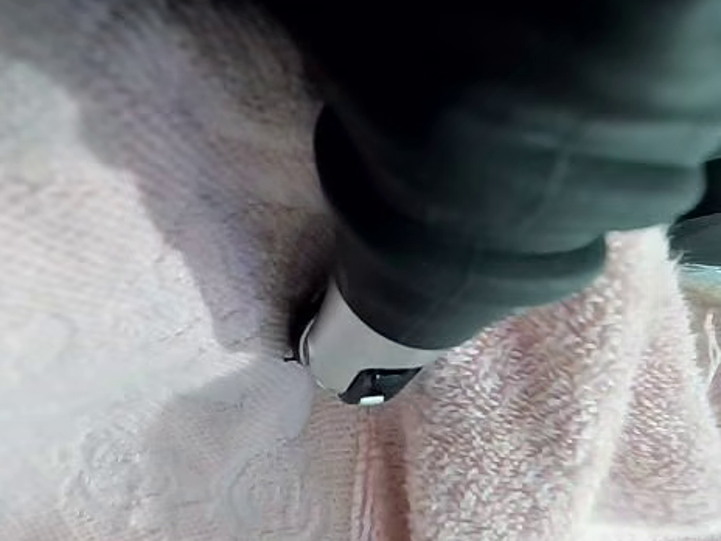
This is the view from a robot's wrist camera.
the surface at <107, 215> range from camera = 90 mm.
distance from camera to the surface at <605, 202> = 66 mm.
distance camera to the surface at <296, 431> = 128 mm.
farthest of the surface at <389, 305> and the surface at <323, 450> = The surface at <323, 450>.
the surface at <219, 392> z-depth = 126 mm.
